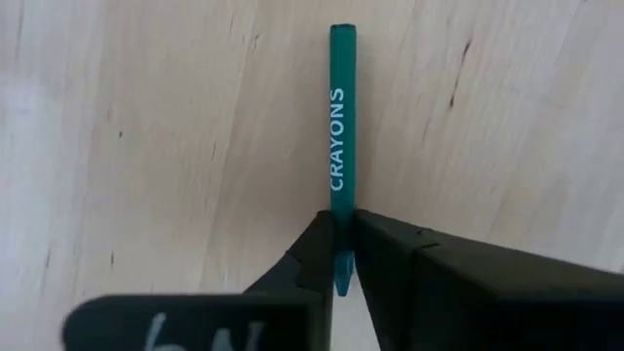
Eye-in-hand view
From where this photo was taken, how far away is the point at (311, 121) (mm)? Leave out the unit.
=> 97
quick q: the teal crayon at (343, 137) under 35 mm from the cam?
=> no
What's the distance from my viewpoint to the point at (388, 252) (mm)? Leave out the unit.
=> 72
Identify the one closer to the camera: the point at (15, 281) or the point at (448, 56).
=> point at (448, 56)
